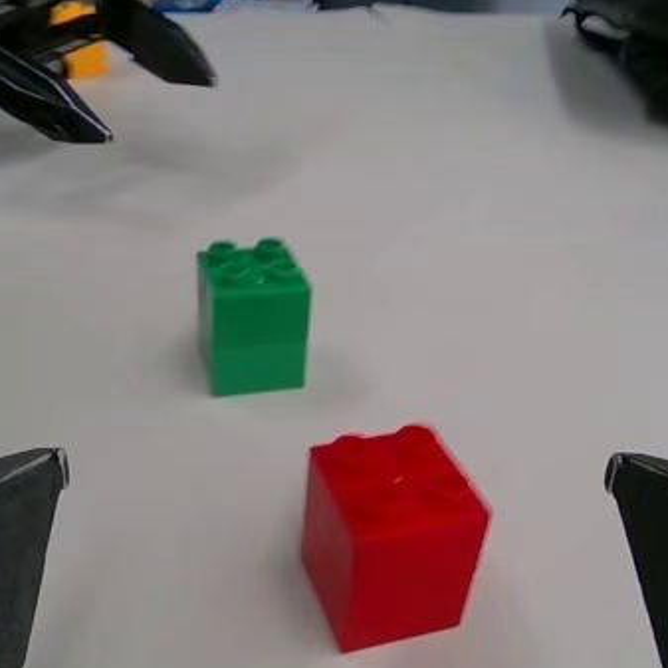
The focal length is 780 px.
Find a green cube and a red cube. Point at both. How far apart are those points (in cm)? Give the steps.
Green cube: at (254, 292), depth ≈ 23.5 cm
Red cube: at (395, 516), depth ≈ 16.2 cm
Difference across the image ≈ 6.7 cm
Depth difference = 23.5 - 16.2 = 7.3 cm
Total distance = √(difference across the image² + depth difference²) = √(6.7² + 7.3²) = 9.9 cm
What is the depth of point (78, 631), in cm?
17.8
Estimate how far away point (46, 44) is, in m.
0.361
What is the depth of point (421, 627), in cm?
18.0
